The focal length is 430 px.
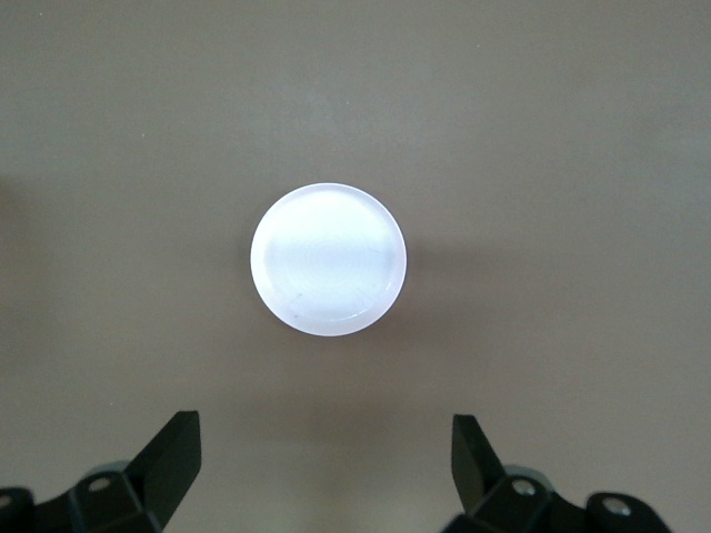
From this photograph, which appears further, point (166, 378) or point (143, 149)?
point (166, 378)

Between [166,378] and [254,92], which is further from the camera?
[166,378]

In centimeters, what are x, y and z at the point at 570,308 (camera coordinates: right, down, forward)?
(26.8, 5.1, 54.1)

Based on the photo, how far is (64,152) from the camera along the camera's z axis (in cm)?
50.1

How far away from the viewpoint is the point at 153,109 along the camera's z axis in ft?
1.616

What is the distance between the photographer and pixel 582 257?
529mm

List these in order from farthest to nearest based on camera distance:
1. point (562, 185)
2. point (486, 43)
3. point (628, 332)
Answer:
point (628, 332), point (562, 185), point (486, 43)

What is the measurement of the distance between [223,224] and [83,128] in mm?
193

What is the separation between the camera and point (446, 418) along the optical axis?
0.567 meters

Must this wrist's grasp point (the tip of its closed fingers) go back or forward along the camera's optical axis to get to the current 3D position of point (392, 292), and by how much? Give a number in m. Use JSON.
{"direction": "forward", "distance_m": 0.358}

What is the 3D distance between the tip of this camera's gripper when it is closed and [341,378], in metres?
0.402

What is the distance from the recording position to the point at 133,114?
0.494 meters

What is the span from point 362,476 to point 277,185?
402 millimetres

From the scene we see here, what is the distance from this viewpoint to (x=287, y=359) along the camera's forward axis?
1.810 feet

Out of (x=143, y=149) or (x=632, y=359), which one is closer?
(x=143, y=149)

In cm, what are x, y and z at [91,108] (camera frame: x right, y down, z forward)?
(-30.8, -18.5, 49.1)

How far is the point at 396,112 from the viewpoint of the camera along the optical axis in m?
0.496

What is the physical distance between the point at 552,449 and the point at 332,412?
0.301 m

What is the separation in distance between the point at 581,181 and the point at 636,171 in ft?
0.217

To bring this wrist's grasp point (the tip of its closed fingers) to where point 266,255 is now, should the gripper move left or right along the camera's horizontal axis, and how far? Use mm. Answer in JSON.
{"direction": "left", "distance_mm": 100}

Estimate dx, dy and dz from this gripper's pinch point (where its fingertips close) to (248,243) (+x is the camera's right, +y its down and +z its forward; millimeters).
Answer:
(-123, -90, 360)

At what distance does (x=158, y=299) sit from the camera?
536 millimetres

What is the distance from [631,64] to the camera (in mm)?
487

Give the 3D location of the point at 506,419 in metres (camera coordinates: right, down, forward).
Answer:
(0.196, 0.200, 0.567)

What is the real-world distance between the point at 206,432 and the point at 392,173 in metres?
0.415

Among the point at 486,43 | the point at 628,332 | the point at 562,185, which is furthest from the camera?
the point at 628,332

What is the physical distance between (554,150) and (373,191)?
0.719 ft
